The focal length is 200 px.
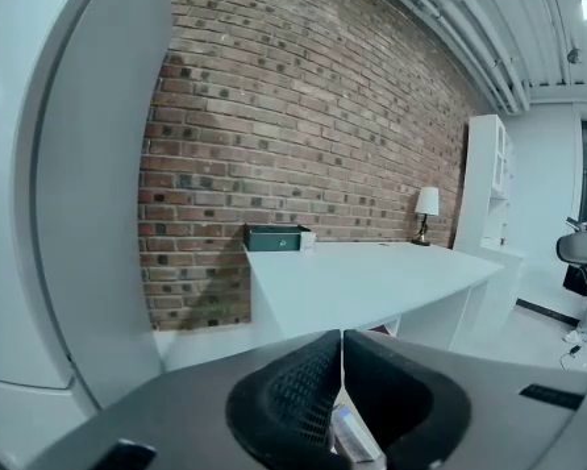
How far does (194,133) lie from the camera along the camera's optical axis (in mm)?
725

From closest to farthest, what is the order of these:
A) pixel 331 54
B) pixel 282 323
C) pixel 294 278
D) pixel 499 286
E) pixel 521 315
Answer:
pixel 282 323
pixel 294 278
pixel 331 54
pixel 499 286
pixel 521 315

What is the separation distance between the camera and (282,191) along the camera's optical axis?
35.42 inches

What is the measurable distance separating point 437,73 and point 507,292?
198.4 cm

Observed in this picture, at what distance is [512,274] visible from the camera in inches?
37.09

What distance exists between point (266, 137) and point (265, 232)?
0.407 meters

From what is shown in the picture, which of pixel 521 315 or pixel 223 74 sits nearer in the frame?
pixel 223 74

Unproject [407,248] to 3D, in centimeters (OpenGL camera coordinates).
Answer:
(67.8, -8.2, -105.8)

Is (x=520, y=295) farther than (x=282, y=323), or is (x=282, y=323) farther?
(x=520, y=295)

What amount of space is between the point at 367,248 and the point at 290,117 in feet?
2.457

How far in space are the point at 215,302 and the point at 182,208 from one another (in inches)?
16.87

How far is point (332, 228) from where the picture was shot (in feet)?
3.392

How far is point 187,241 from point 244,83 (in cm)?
69.0

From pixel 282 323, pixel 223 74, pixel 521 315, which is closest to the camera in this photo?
pixel 282 323

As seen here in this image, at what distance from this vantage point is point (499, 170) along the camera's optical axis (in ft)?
3.944

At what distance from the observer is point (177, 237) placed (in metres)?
0.785

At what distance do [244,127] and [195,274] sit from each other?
64.4 centimetres

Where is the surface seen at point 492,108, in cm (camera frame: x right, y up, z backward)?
(271.0, 188.9, -162.2)

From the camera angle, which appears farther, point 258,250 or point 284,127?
point 284,127

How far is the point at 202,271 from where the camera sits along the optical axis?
0.850 meters

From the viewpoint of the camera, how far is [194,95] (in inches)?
27.14

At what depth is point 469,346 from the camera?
3.809ft

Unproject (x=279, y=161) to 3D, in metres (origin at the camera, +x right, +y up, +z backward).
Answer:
(-0.069, 0.326, -0.867)
